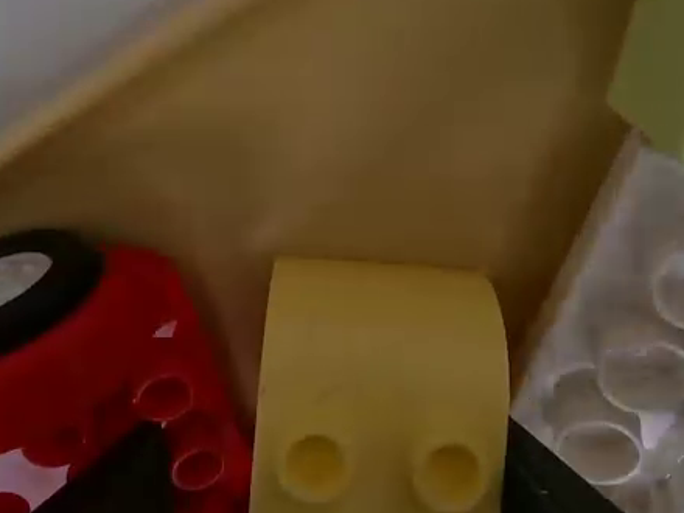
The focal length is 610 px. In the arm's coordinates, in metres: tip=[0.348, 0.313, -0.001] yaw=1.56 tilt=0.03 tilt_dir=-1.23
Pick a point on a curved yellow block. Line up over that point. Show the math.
Curved yellow block: pixel (381, 336)
Spot straight below the gripper: (321, 451)
Offset right in the image ≈ 0.009 m
Offset up in the image ≈ 0.026 m
Image right, in the arm's axes = (cos(yaw), sin(yaw)) = (cos(1.56), sin(1.56)) = (0.011, 1.000)
Image up, in the arm's axes = (-sin(yaw), cos(yaw)) = (-1.000, 0.011)
Move = offset right × image right + offset up × image up = 0.009 × (0.011, 1.000) + 0.026 × (-1.000, 0.011) = (-0.026, 0.009) m
Goal = tip + move = (0.348, 0.313) + (-0.026, 0.009) = (0.322, 0.322) m
Distance to move = √((-0.026)² + 0.009²) = 0.028 m
Lined up to begin with (within 0.02 m)? 0.028 ≥ 0.02, so no
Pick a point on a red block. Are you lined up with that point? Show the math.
Red block: pixel (103, 350)
Spot straight below the gripper: (321, 451)
Offset right in the image ≈ -0.026 m
Offset up in the image ≈ 0.026 m
Image right, in the arm's axes = (cos(yaw), sin(yaw)) = (cos(1.56), sin(1.56)) = (0.011, 1.000)
Image up, in the arm's axes = (-sin(yaw), cos(yaw)) = (-1.000, 0.011)
Move = offset right × image right + offset up × image up = -0.026 × (0.011, 1.000) + 0.026 × (-1.000, 0.011) = (-0.026, -0.026) m
Goal = tip + move = (0.348, 0.313) + (-0.026, -0.026) = (0.322, 0.287) m
Distance to move = √((-0.026)² + (-0.026)²) = 0.037 m
Lined up (within 0.02 m)? 0.037 ≥ 0.02, so no
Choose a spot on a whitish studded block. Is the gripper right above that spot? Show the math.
Whitish studded block: pixel (649, 367)
Spot straight below the gripper: (321, 451)
Offset right in the image ≈ 0.052 m
Offset up in the image ≈ 0.012 m
Image right, in the arm's axes = (cos(yaw), sin(yaw)) = (cos(1.56), sin(1.56)) = (0.011, 1.000)
Image up, in the arm's axes = (-sin(yaw), cos(yaw)) = (-1.000, 0.011)
Move = offset right × image right + offset up × image up = 0.052 × (0.011, 1.000) + 0.012 × (-1.000, 0.011) = (-0.011, 0.052) m
Goal = tip + move = (0.348, 0.313) + (-0.011, 0.052) = (0.337, 0.365) m
Distance to move = √((-0.011)² + 0.052²) = 0.053 m
Lined up (within 0.02 m)? 0.053 ≥ 0.02, so no
